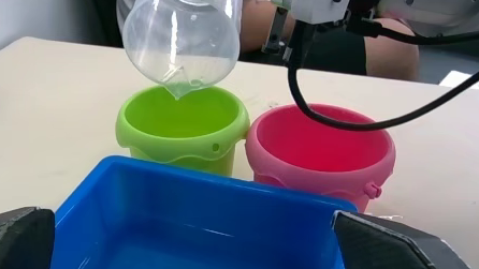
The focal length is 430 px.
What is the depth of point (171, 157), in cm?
33.7
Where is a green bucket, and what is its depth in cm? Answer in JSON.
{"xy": [206, 137], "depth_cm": 33.7}
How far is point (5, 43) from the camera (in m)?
0.81
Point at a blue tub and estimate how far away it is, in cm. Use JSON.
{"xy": [165, 255], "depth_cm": 34.6}
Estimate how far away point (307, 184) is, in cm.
30.1
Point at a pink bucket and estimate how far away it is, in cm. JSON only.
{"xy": [351, 173], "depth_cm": 29.7}
